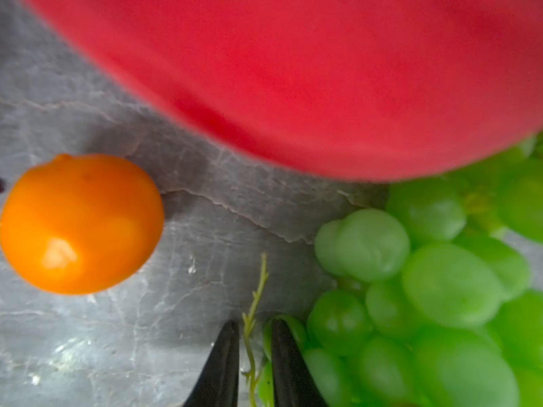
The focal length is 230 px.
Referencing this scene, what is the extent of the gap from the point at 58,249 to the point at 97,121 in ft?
0.12

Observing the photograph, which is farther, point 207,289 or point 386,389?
point 207,289

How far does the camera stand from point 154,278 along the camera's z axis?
81mm

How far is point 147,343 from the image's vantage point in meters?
0.09

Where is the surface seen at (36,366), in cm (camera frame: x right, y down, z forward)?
(-8.9, 5.8, 8.0)

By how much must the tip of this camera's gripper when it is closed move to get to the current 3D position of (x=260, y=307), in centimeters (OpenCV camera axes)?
(0.4, -0.9, 0.2)

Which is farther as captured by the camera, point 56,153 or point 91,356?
point 91,356

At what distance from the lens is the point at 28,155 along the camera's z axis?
0.197ft

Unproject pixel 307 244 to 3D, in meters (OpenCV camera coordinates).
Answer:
(0.014, 0.015, 0.092)

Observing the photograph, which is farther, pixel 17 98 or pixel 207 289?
pixel 207 289

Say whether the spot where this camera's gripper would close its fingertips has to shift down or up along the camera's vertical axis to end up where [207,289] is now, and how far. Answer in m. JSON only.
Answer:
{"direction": "up", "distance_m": 0.019}

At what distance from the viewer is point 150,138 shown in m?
0.07

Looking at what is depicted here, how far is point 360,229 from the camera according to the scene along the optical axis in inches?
2.57

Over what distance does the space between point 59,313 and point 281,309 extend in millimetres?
83

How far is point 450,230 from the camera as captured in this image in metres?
0.07

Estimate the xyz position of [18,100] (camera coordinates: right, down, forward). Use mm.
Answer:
(-68, -26, 56)

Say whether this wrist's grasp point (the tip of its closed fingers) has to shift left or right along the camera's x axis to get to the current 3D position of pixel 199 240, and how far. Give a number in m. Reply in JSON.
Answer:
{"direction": "left", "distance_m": 0.017}

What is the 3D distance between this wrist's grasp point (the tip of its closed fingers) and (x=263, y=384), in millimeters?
23

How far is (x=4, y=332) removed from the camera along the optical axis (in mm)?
73

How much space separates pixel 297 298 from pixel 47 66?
0.359ft

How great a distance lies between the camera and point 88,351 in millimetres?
83

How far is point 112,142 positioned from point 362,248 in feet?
0.25

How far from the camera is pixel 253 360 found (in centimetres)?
10.1

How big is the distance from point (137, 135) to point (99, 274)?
0.126 feet
